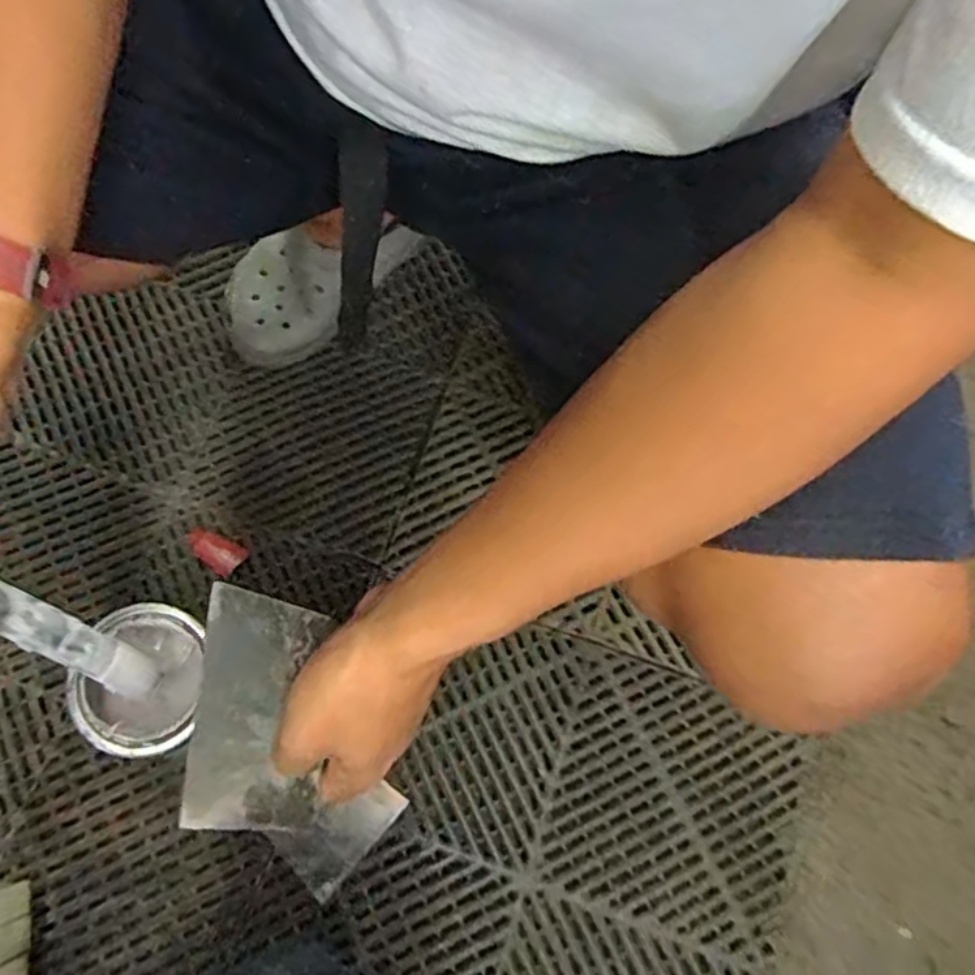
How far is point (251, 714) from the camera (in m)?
0.450
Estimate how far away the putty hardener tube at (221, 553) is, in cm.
69.3
